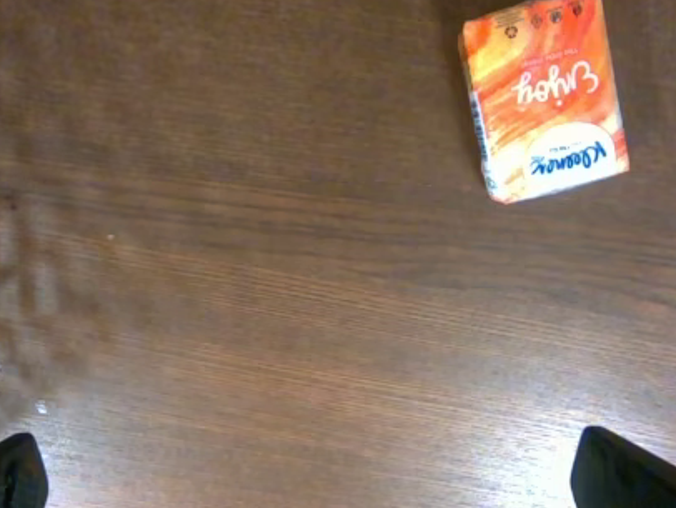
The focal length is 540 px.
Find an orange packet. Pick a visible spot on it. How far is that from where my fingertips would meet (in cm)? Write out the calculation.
Where the fingertips would meet: pixel (308, 461), depth ≈ 9.5 cm
Orange packet: pixel (545, 92), depth ≈ 21.4 cm
Forward = object depth - fingertip depth = 21.4 - 9.5 = 11.9 cm
Right of the fingertips ≈ 9.3 cm
Down from the fingertips ≈ -10.4 cm
Total distance = √(forward² + right² + down²) = √(11.9² + 9.3² + (-10.4)²) = 18.3 cm
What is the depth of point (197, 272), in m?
0.273
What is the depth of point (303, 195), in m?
0.260
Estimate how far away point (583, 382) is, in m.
0.273
